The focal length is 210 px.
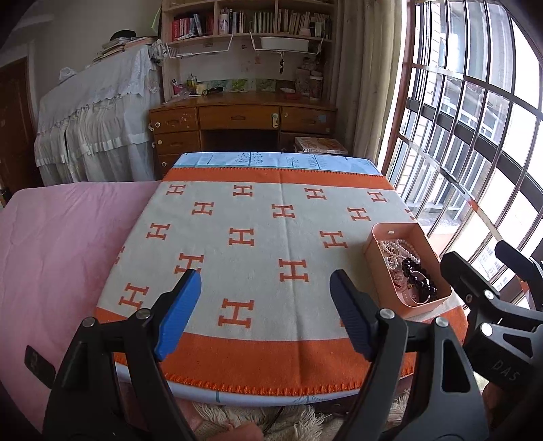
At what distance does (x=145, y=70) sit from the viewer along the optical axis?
0.969 metres

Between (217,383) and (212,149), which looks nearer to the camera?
(217,383)

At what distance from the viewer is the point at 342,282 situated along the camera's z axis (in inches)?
3.84

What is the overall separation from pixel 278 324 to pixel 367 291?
15.2 centimetres

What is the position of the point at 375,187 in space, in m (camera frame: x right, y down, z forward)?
(0.308, -0.071, 0.525)

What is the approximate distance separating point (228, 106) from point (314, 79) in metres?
0.608

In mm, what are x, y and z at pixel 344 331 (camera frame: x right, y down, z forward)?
(110, 165, 240)

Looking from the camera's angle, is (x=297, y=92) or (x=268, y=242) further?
(x=297, y=92)

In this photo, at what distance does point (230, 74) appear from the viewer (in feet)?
4.506

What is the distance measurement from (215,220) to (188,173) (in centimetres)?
21.7

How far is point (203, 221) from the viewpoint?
0.399 meters

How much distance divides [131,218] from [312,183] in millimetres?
551

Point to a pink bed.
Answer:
(61, 237)

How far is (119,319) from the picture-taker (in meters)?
0.226

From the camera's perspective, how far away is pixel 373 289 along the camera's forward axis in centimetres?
29.0

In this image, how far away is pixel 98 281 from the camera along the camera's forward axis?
38.5cm

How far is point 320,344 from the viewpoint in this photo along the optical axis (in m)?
0.228
